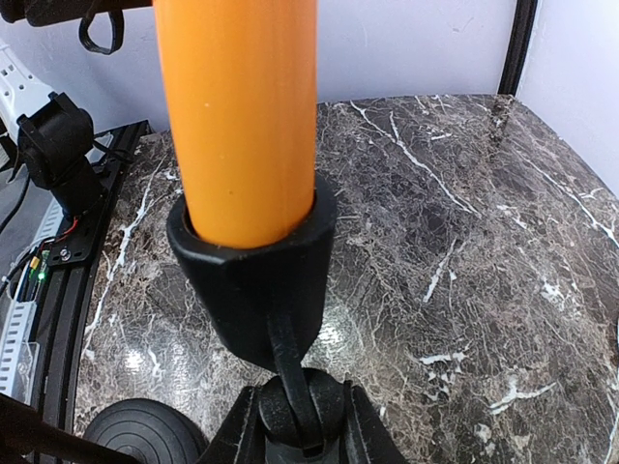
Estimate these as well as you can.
How far back from the lens is the spot at <162, 221>?
0.355 m
closer one? the spot at <382, 194> / the spot at <350, 339>
The spot at <350, 339>
Any idea how far the spot at <382, 194> is from the spot at <470, 342>?
0.186 m
The spot at <236, 180> is how far from the spot at <154, 352>?
0.250 m
Distance from camera: which is greater, the spot at <470, 342> or the spot at <236, 180>?
The spot at <470, 342>
I want to know how far the spot at <350, 339> is from the spot at <515, 281>.
0.173 m
camera to the spot at <515, 281> distance pls
0.273 m
